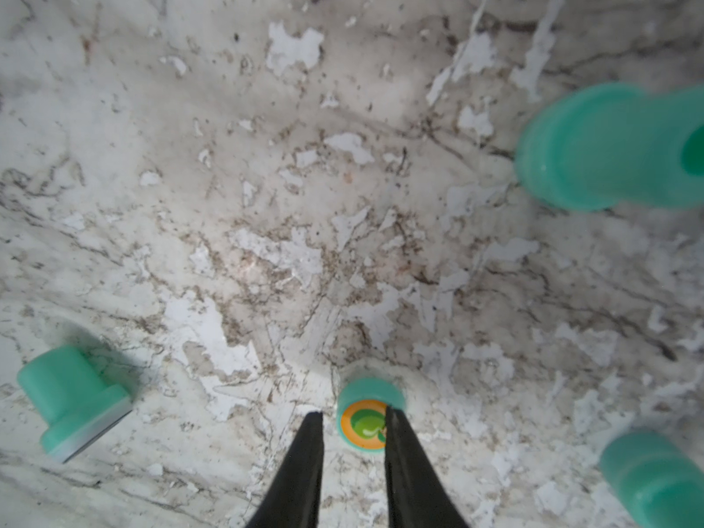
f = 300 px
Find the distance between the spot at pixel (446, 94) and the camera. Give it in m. 0.080
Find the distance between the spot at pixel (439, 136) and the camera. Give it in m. 0.083
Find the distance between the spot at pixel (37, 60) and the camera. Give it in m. 0.084
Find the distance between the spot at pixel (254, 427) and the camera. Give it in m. 0.123
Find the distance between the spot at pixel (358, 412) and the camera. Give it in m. 0.107
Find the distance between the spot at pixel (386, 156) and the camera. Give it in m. 0.086
